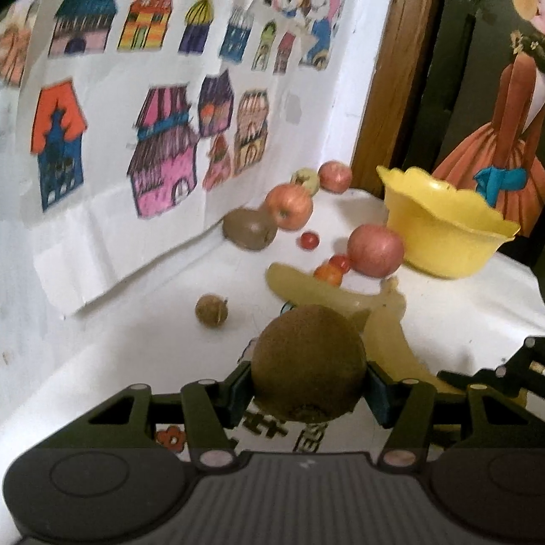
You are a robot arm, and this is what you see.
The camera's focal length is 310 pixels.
<question>Should a rope on the yellow bowl at <451, 232> be pulled rightwards to centre it in the frame?
Options: no | yes</question>
<answer>no</answer>
<question>To move the yellow bowl at <451, 232> away from the middle of the image, do I slide it right or left?
Options: right | left</question>
<answer>right</answer>
